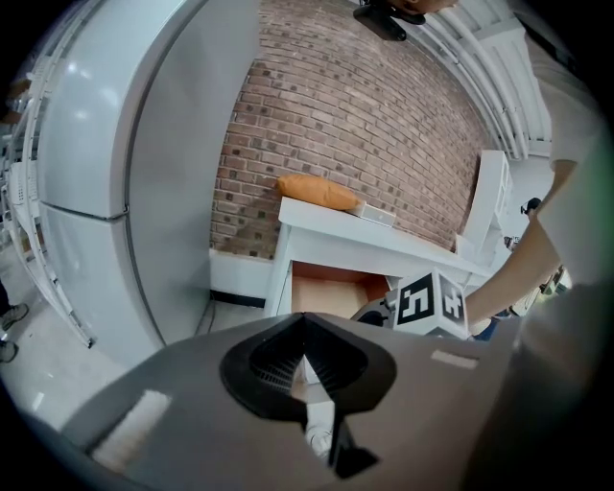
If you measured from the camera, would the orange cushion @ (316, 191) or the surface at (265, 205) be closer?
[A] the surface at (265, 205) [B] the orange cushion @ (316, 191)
[B] the orange cushion @ (316, 191)
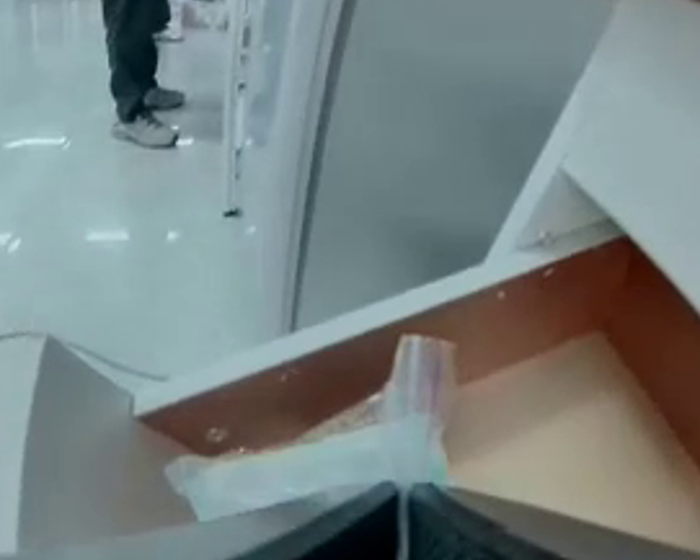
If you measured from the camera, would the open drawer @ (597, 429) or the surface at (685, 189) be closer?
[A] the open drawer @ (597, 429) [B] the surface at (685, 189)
[B] the surface at (685, 189)
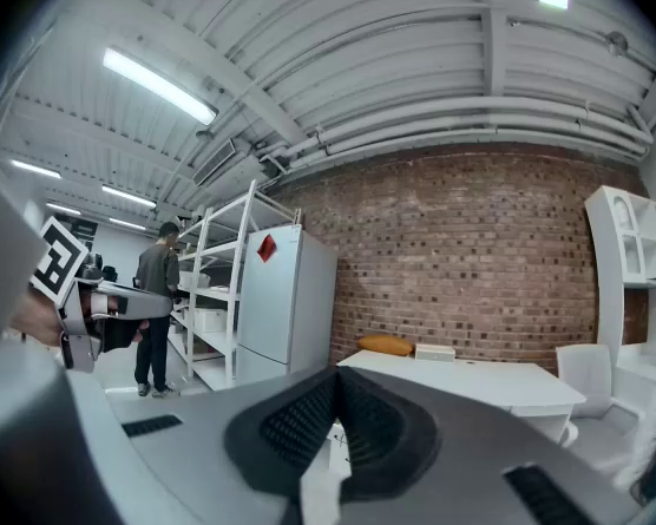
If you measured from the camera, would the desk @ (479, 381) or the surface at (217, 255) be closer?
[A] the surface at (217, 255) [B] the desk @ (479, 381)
[B] the desk @ (479, 381)
